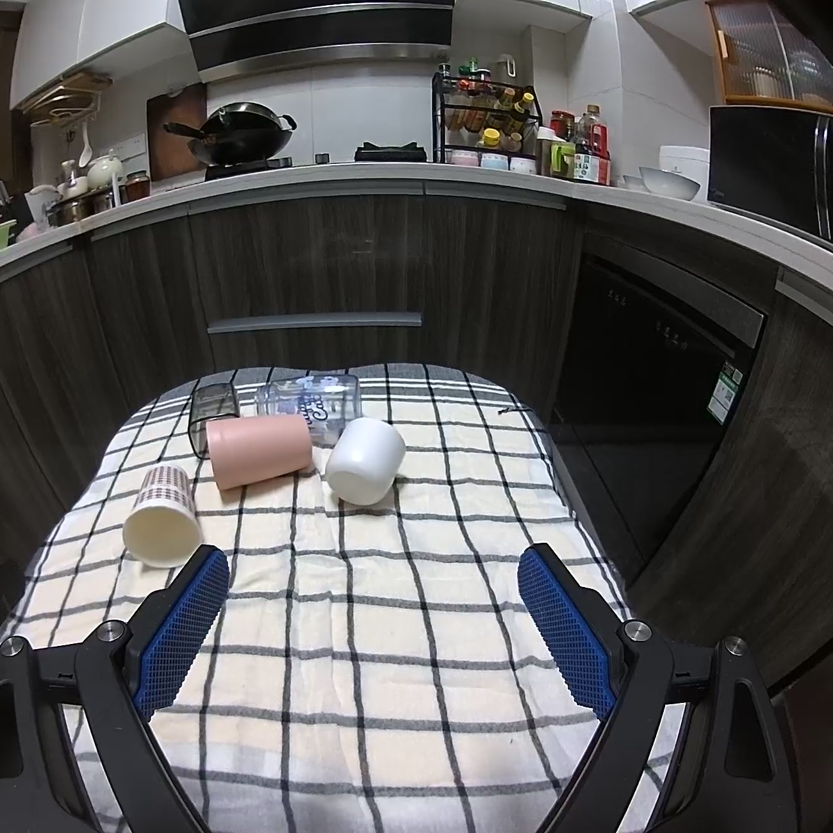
The real-world width of the white cup at (366, 462) is close to 6.3 centimetres.
Of the cloth and the white cup at (366, 462), the lower depth value goes to the cloth.
The distance of the patterned paper cup at (163, 519) from the spice rack at (489, 129) is about 128.6 centimetres.
Seen from the camera, of the spice rack and the pink cup at (262, 449) the further one is the spice rack.
The distance from the camera to the patterned paper cup at (163, 519) comes out to 29.6 centimetres.
